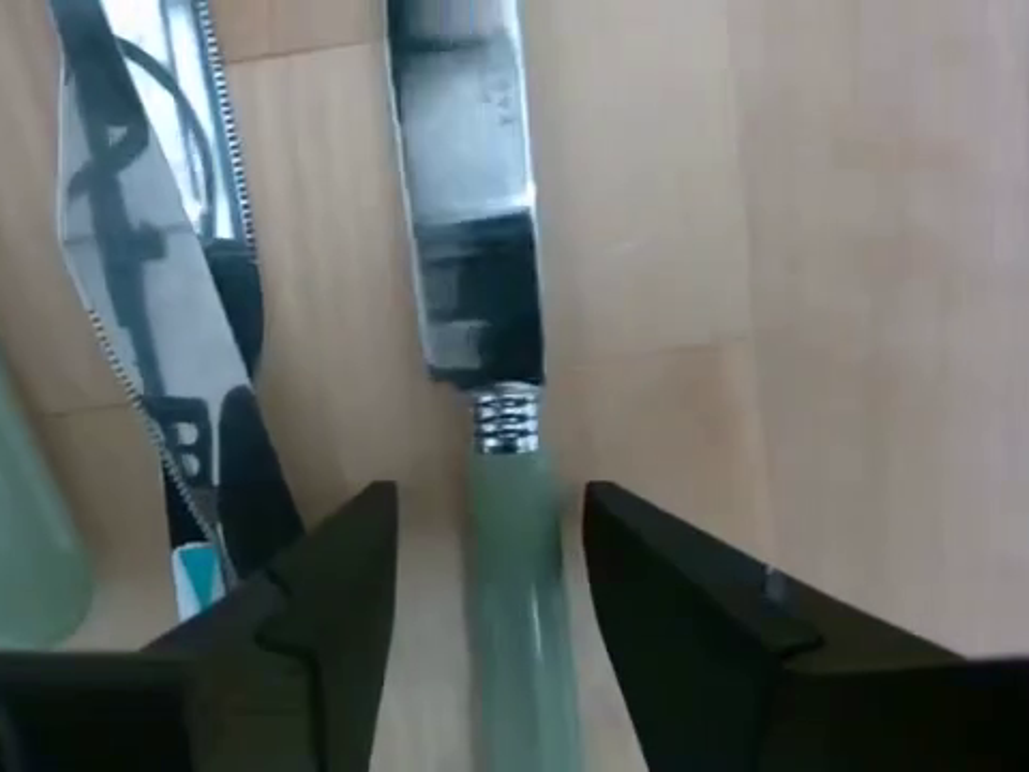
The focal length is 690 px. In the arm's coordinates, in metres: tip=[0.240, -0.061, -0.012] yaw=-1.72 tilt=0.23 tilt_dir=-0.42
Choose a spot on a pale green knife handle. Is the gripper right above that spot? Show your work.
Pale green knife handle: pixel (509, 592)
Where the gripper would land: (487, 506)
Offset right in the image ≈ 0.003 m
Offset up in the image ≈ -0.012 m
Image right, in the arm's axes = (cos(yaw), sin(yaw)) = (cos(-1.72), sin(-1.72)) = (-0.149, -0.989)
Image up, in the arm's axes = (-sin(yaw), cos(yaw)) = (0.989, -0.149)
Move = offset right * image right + offset up * image up = 0.003 * (-0.149, -0.989) + (-0.012) * (0.989, -0.149) = (-0.012, -0.001) m
Target = tip + move = (0.240, -0.061) + (-0.012, -0.001) = (0.228, -0.062) m
Length of the move = sqrt((-0.012)^2 + (-0.001)^2) = 0.012 m
Lined up (within 0.02 m)? 0.012 < 0.02, so yes
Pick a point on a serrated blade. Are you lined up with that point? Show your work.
Serrated blade: pixel (142, 277)
Where the gripper would land: (487, 506)
Offset right in the image ≈ -0.050 m
Offset up in the image ≈ 0.036 m
Image right, in the arm's axes = (cos(yaw), sin(yaw)) = (cos(-1.72), sin(-1.72)) = (-0.149, -0.989)
Image up, in the arm's axes = (-sin(yaw), cos(yaw)) = (0.989, -0.149)
Move = offset right * image right + offset up * image up = -0.050 * (-0.149, -0.989) + 0.036 * (0.989, -0.149) = (0.043, 0.044) m
Target = tip + move = (0.240, -0.061) + (0.043, 0.044) = (0.283, -0.017) m
Length of the move = sqrt(0.043^2 + 0.044^2) = 0.062 m
Lined up (within 0.02 m)? 0.062 >= 0.02, so no
